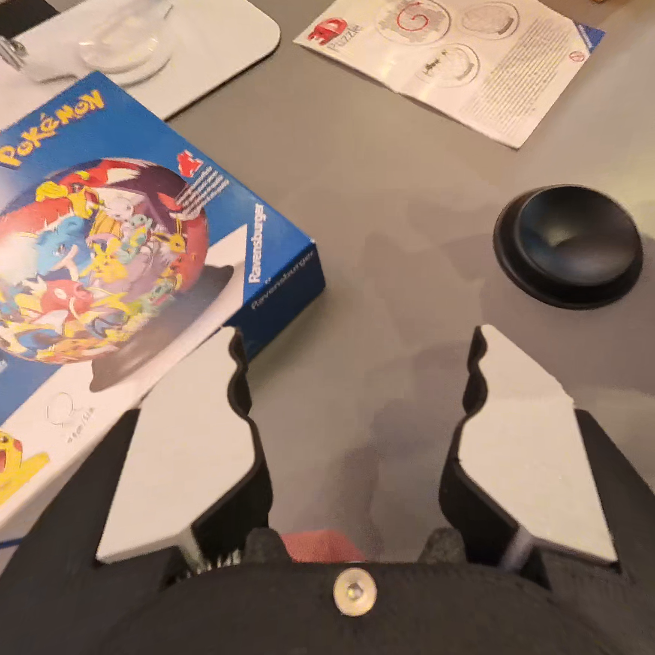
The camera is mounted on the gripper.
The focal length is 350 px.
Operator: Which is further into the scene, point x=413, y=29 or point x=502, y=216?
Robot: point x=413, y=29
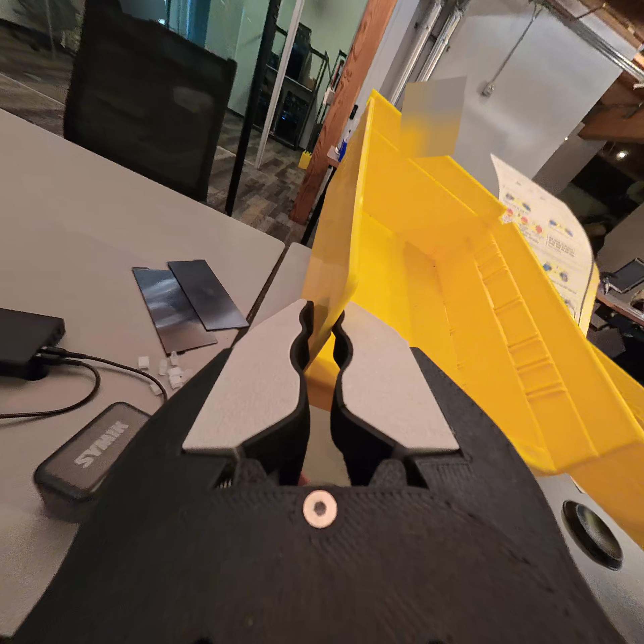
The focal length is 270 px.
Operator: Which is further into the scene, point x=424, y=43 or point x=141, y=106?
Robot: point x=424, y=43
